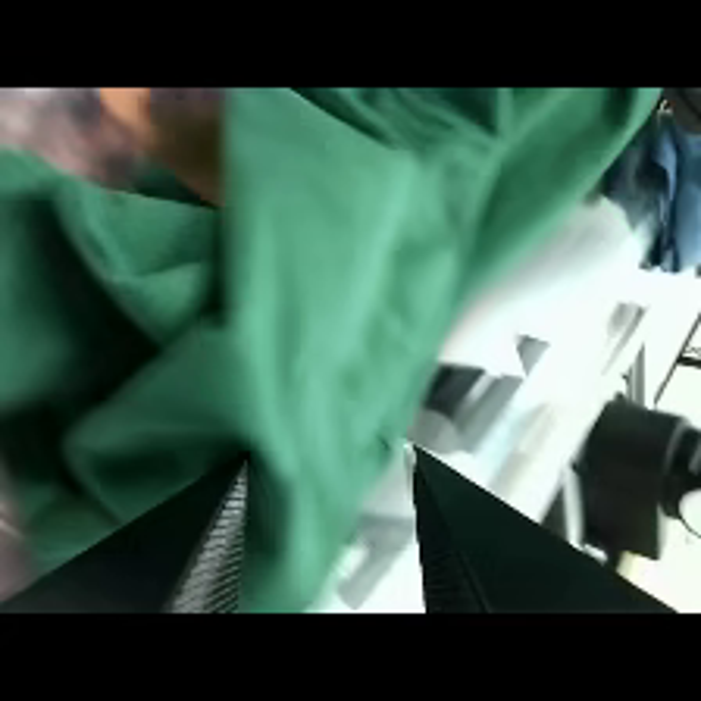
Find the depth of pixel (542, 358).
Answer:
24.4 inches
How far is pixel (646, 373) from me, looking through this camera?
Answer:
32.5 inches
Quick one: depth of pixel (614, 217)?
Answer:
27.9 inches
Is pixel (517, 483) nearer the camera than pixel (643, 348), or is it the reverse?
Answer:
pixel (517, 483)
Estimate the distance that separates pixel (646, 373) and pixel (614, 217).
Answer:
8.1 inches
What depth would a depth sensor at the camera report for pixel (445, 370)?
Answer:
20.7 inches
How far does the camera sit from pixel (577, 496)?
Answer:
26.8 inches
